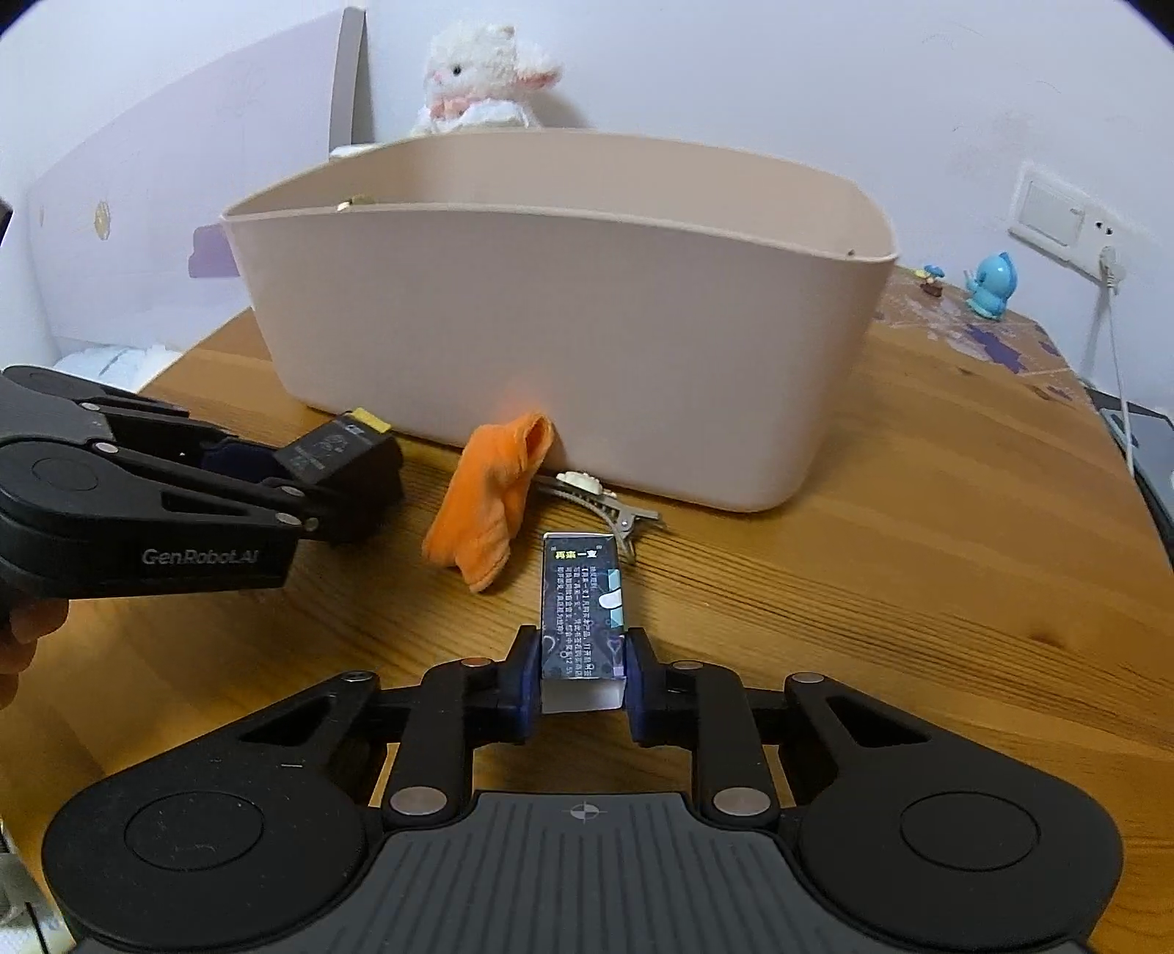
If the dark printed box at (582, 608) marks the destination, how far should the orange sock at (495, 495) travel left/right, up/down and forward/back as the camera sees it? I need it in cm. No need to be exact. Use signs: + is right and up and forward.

3, -3, -5

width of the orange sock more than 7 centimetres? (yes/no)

No

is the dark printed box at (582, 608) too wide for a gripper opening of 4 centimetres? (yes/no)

No

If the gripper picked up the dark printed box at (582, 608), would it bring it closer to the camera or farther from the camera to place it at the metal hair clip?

farther

